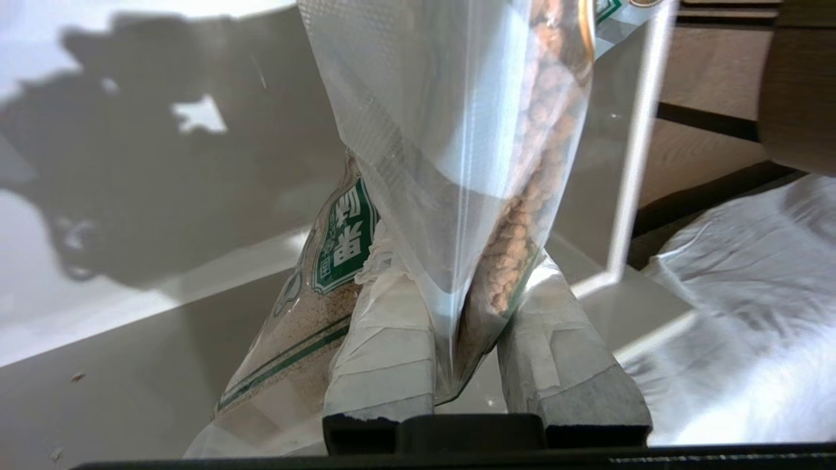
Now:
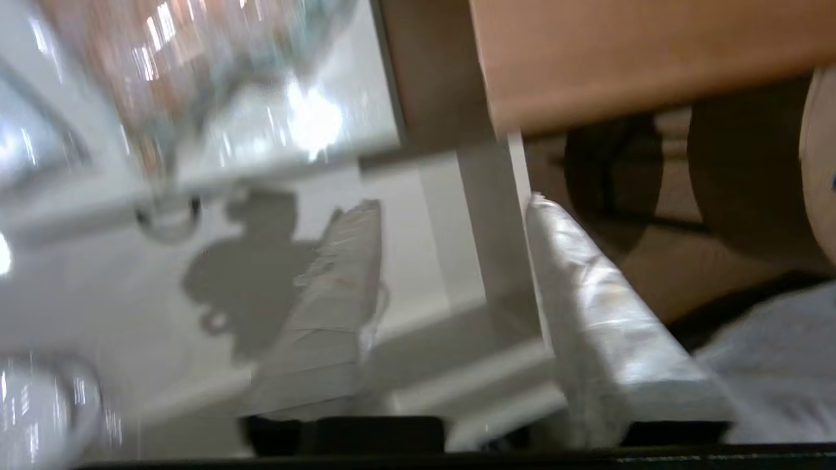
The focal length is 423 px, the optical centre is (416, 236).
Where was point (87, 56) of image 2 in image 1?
out of view
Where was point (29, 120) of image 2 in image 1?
out of view
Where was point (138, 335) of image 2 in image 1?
out of view
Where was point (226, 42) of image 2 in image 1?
out of view
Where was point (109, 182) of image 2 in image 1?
out of view
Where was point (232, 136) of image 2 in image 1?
out of view
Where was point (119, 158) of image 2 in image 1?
out of view
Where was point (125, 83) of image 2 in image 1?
out of view
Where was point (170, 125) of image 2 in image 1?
out of view
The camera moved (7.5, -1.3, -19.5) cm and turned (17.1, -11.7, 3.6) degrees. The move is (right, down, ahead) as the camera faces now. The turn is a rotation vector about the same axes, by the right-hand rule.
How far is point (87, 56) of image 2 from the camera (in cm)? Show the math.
Match in image 1: out of view, so can't triangulate
Estimated depth ≈ 31.1 cm
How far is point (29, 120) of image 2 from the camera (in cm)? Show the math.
Match in image 1: out of view, so can't triangulate
Estimated depth ≈ 28.4 cm
